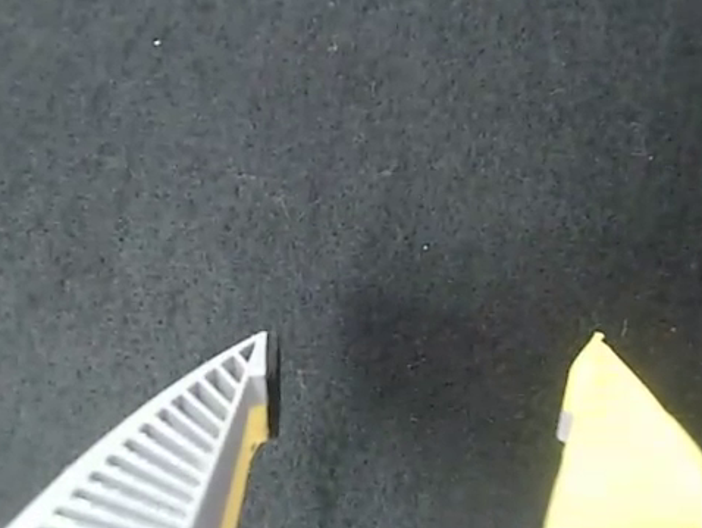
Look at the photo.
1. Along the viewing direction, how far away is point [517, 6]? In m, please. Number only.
0.15
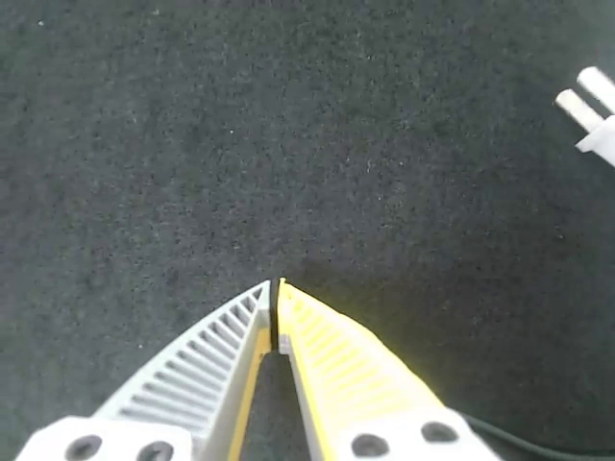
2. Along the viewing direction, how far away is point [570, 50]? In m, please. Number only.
0.15
